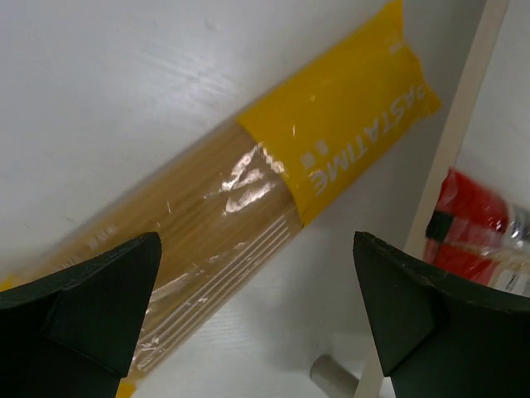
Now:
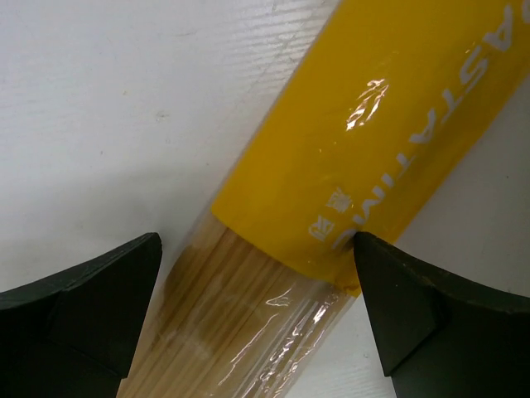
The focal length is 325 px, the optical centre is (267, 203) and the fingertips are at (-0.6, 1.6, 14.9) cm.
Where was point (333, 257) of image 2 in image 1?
[308, 187]
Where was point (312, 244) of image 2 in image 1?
[300, 167]
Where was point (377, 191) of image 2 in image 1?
[343, 154]
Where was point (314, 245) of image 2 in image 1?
[301, 169]
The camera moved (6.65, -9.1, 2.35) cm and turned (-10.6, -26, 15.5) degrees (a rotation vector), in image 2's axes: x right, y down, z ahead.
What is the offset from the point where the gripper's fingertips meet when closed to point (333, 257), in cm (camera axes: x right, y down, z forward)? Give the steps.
Match in image 1: (308, 187)
Lens distortion: small
Corrected for the turn = (308, 187) rotated by (10.6, 26, -15.5) degrees = (465, 80)
Disparity in y = 80 − 257 = -177 px
Pixels from centre = 80 − 203 = -123 px
Depth = (focal length × move down − pixels from centre × move ahead) / disparity = (325 × (-9.1) − (-123) × 2.35) / (-177) = (-2957.5 − (-289.05)) / (-177) = -2668.45 / (-177) = 15.1 cm
Right of the camera = (x − centre x) × depth / focal length = (333 − 267) × 15.1 / 325 = 3.1 cm
Down from the camera = (y − centre y) × depth / focal length = (257 − 203) × 15.1 / 325 = 2.5 cm
From the fingertips = (right, down, depth) − fingertips = (3.1, 2.5, 15.1) − (-0.6, 1.6, 14.9) = (3.7, 0.9, 0.2) cm
Between the fingers? maybe
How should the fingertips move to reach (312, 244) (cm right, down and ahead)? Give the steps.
Match in image 1: (300, 167)
Lens distortion: small
Corrected for the turn = (300, 167) rotated by (10.6, 26, -15.5) degrees = (449, 60)
Disparity in y = 60 − 244 = -184 px
Pixels from centre = 60 − 203 = -143 px
Depth = (focal length × move down − pixels from centre × move ahead) / disparity = (325 × (-9.1) − (-143) × 2.35) / (-184) = (-2957.5 − (-336.05)) / (-184) = -2621.45 / (-184) = 14.2 cm
Right of the camera = (x − centre x) × depth / focal length = (312 − 267) × 14.2 / 325 = 2.0 cm
Down from the camera = (y − centre y) × depth / focal length = (244 − 203) × 14.2 / 325 = 1.8 cm
From the fingertips = (right, down, depth) − fingertips = (2.0, 1.8, 14.2) − (-0.6, 1.6, 14.9) = (2.6, 0.2, -0.7) cm
Between the fingers? maybe
